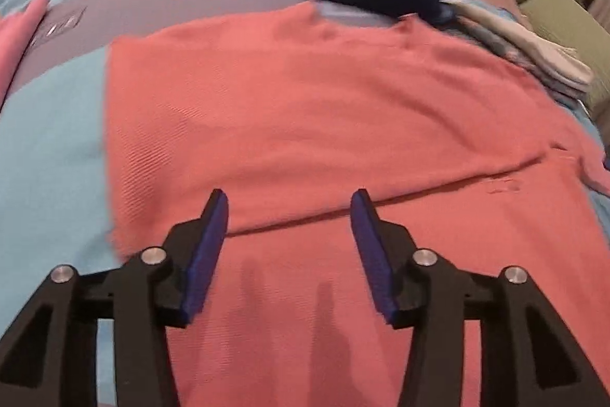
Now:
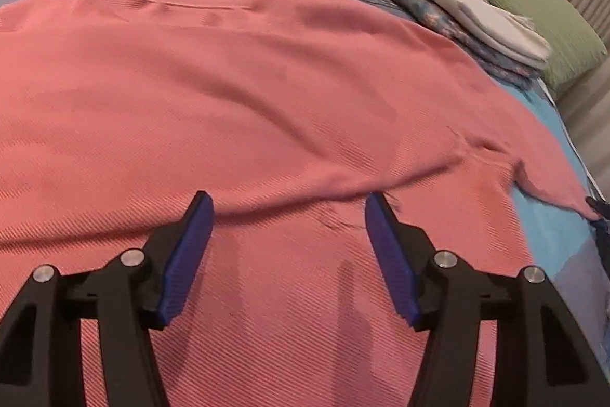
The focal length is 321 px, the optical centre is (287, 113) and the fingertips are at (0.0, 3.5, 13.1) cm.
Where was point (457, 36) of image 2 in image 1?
[529, 68]
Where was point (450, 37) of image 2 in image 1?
[525, 68]
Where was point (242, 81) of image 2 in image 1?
[429, 99]
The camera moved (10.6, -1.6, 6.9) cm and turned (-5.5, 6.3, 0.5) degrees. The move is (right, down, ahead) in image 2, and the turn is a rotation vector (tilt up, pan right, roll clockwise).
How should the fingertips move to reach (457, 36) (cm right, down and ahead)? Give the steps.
Match in image 1: (529, 68)
Lens distortion: too large to triangulate
Estimated depth: about 27.9 cm
Right of the camera: about 16.8 cm
Down from the camera: about -7.6 cm
Offset = (right, down, depth) - fingertips = (16.8, -7.6, 27.9) - (0.0, 3.5, 13.1) = (16.8, -11.1, 14.8) cm
Between the fingers? no
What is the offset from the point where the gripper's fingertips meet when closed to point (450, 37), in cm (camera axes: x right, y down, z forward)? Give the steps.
Match in image 1: (525, 68)
Lens distortion: too large to triangulate
Estimated depth: about 27.9 cm
Right of the camera: about 15.9 cm
Down from the camera: about -7.5 cm
Offset = (right, down, depth) - fingertips = (15.9, -7.5, 27.9) - (0.0, 3.5, 13.1) = (15.9, -11.0, 14.8) cm
Between the fingers? no
